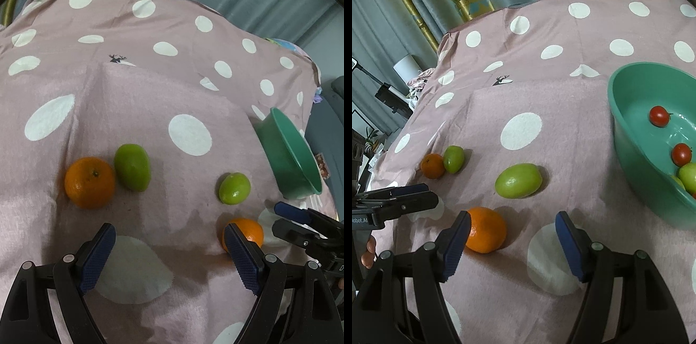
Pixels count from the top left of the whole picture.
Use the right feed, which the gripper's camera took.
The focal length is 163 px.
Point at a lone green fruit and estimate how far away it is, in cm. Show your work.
Location: (519, 181)
Edge pixels: (495, 189), (541, 173)
Size in pixels = √((541 - 495)² + (189 - 173)²) = 49 px
True size ≈ 5.2 cm
Depth = focal length × true size / size in pixels = 163 × 5.2 / 49 = 17.3 cm
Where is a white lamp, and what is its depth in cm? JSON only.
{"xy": [405, 65], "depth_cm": 76.9}
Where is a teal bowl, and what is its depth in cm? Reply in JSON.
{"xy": [638, 159], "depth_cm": 8.7}
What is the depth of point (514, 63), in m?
0.41
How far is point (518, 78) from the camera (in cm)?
34.7
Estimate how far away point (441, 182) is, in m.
0.25
